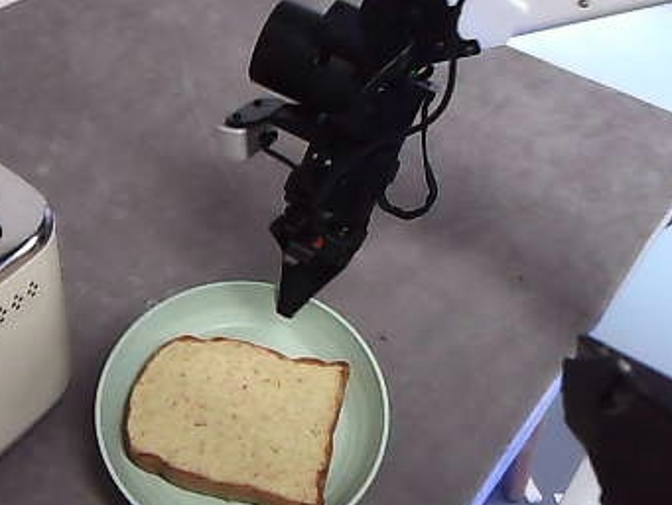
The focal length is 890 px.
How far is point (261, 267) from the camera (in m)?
0.795
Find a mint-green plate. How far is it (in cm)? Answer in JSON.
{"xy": [239, 310], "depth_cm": 72.8}
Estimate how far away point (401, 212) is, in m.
0.821
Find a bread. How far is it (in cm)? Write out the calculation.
Location: (229, 415)
Endpoints: (128, 401), (331, 443)
Apparent size = √((331 − 128)² + (443 − 401)²) = 207 px
Real size ≈ 14.9 cm
Distance = focal length × real size ÷ apparent size = 890 × 14.9 ÷ 207 = 64.1 cm
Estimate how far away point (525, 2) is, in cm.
54.3
